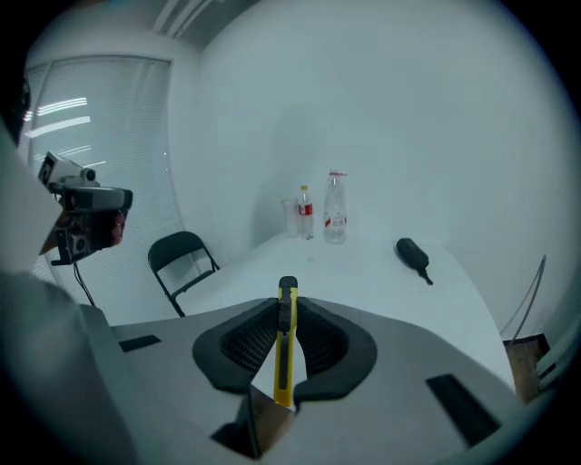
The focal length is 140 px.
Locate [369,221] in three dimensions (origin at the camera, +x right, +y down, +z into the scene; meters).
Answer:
(0.362, -0.040, 0.573)

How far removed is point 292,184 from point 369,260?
504mm

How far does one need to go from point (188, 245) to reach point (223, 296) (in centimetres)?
84.0

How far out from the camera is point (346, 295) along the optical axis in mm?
326

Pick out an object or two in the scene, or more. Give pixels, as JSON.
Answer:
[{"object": "yellow utility knife", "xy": [285, 345]}]

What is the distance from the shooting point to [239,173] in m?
0.847

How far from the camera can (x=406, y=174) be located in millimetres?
428

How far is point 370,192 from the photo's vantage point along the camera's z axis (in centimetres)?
52.9

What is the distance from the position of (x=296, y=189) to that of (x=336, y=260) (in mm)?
408

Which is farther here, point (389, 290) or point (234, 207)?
point (234, 207)

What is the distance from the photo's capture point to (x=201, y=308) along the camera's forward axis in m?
0.296

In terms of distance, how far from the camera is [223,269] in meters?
0.469

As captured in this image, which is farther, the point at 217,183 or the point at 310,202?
the point at 217,183

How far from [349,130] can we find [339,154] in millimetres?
114

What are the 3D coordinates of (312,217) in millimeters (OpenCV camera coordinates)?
(106, -59, 647)

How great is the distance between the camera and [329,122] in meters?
0.496

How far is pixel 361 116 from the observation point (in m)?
0.427

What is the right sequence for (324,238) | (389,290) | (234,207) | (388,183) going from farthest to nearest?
1. (234,207)
2. (324,238)
3. (388,183)
4. (389,290)
